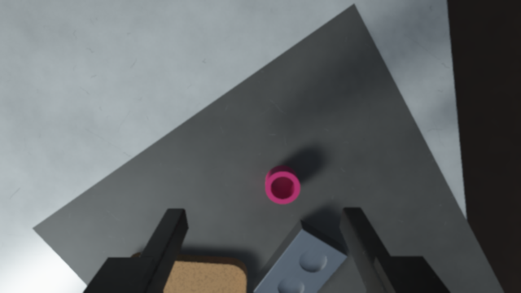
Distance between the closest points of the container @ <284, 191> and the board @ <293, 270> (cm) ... 2.9 centimetres
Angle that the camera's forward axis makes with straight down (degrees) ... 13 degrees
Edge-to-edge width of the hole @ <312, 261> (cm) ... 2.6 centimetres
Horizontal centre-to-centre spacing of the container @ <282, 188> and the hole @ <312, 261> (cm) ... 8.0 centimetres
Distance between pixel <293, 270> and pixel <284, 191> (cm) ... 7.8 centimetres
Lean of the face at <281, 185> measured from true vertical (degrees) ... 90 degrees
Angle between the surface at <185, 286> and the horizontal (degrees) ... 0 degrees
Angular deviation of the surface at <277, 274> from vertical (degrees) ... 90 degrees
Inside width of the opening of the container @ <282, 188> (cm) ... 2.1 centimetres
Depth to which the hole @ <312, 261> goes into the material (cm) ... 0.3 centimetres
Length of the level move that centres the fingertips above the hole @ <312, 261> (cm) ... 8.2 centimetres
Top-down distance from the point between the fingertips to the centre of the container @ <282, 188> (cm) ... 1.7 centimetres
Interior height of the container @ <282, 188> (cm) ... 1.4 centimetres
